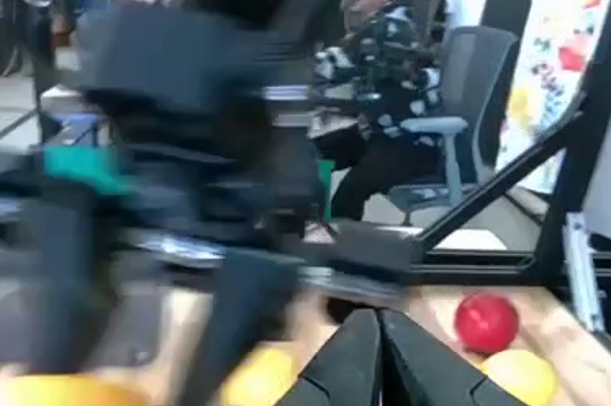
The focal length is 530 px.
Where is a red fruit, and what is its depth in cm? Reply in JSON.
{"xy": [485, 315], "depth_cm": 55.5}
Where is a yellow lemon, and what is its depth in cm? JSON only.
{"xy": [518, 370], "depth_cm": 48.1}
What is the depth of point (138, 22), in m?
0.158
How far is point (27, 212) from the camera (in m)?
0.185
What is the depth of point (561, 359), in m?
0.577
